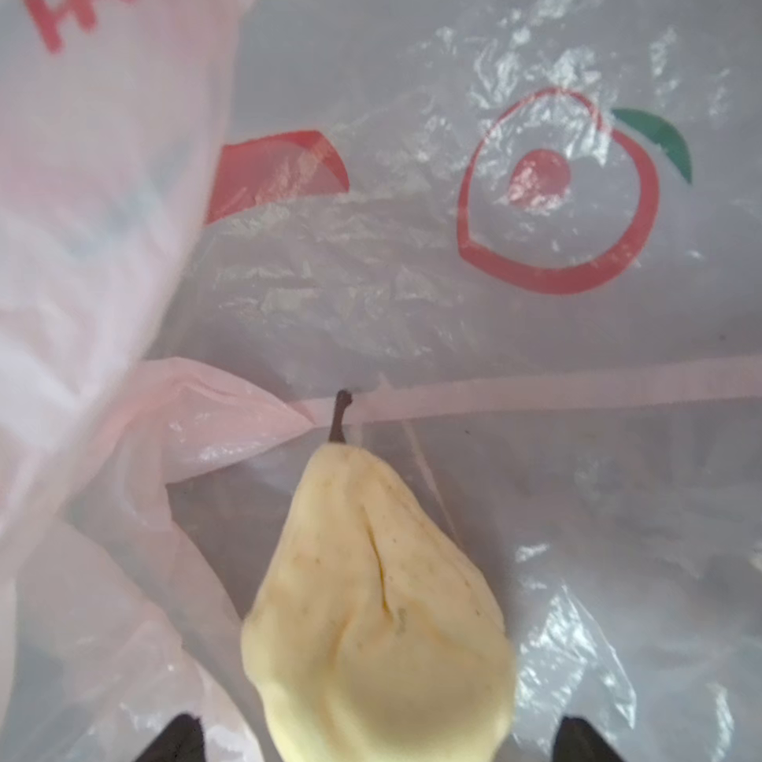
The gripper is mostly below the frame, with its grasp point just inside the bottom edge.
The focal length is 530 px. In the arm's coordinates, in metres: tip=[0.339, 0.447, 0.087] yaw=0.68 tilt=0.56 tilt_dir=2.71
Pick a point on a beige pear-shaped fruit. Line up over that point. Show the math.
Beige pear-shaped fruit: pixel (375, 741)
Going straight down, the gripper lands at: (429, 666)
Error right in the image ≈ -0.011 m
Error up in the image ≈ -0.015 m
Image right, in the arm's axes = (cos(yaw), sin(yaw)) = (cos(0.68), sin(0.68)) = (0.778, 0.629)
Image up, in the arm's axes = (-sin(yaw), cos(yaw)) = (-0.629, 0.778)
Move = error right · image right + error up · image up = -0.011 · (0.778, 0.629) + (-0.015) · (-0.629, 0.778) = (0.001, -0.019) m
New position = tip + move = (0.339, 0.447) + (0.001, -0.019) = (0.340, 0.428) m
Length of the move = √(0.001² + (-0.019)²) = 0.019 m
Lined up before moving (within 0.02 m)? 0.019 < 0.02, so yes
